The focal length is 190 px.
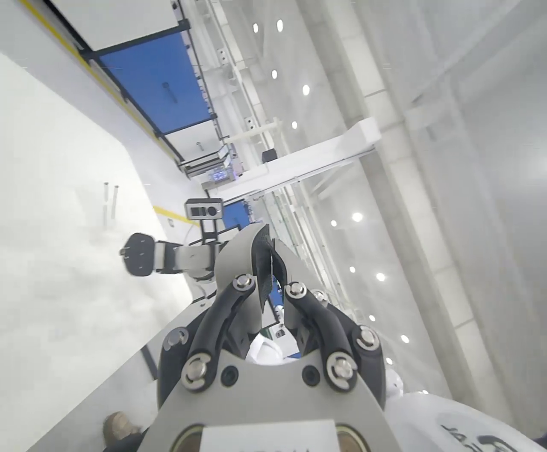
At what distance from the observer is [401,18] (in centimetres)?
236.3

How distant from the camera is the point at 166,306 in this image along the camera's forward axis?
0.487 meters

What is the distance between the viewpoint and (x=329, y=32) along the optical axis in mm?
2955

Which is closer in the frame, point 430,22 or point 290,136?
point 430,22

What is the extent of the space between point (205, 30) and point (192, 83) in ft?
9.602

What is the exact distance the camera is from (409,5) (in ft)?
7.425

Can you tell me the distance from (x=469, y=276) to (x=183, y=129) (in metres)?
4.118

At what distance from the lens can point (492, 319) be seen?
240.9 centimetres

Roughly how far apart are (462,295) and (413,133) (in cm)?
232.7

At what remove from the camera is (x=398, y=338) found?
377.1 cm

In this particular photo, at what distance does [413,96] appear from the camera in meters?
2.509

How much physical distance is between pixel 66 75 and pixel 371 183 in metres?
3.688

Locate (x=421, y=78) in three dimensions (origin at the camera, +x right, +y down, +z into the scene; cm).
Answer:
(191.1, -188.2, 238.7)

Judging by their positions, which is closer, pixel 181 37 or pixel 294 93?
pixel 181 37

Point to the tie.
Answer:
[271,265]

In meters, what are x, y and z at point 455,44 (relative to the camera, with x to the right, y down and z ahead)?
(2.009, -1.987, 2.049)

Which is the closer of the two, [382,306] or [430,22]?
[430,22]

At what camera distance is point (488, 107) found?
1968mm
